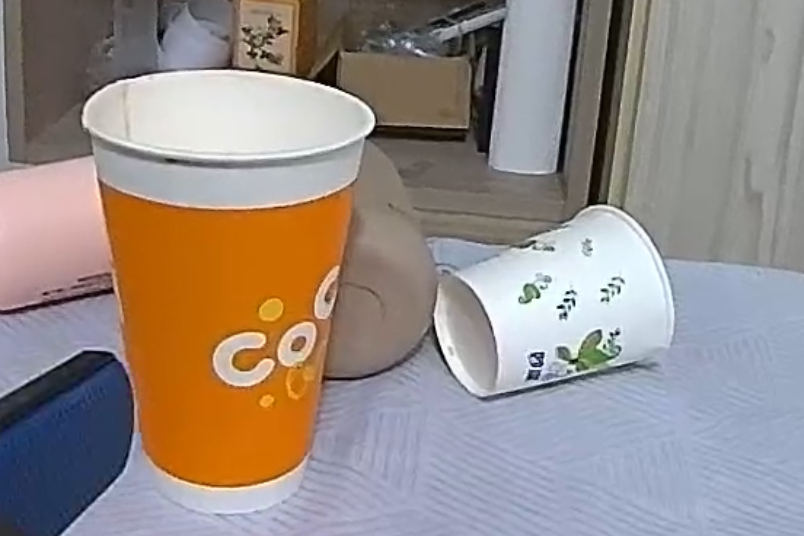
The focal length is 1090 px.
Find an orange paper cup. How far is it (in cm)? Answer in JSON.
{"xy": [230, 286], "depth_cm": 31.2}
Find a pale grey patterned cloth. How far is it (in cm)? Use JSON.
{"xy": [609, 504], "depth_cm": 37.0}
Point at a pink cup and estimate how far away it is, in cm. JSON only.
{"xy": [26, 252], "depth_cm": 43.7}
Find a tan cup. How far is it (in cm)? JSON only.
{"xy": [383, 293], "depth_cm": 42.0}
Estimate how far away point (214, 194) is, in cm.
30.0
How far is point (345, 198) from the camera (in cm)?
32.6
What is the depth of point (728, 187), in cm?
78.8
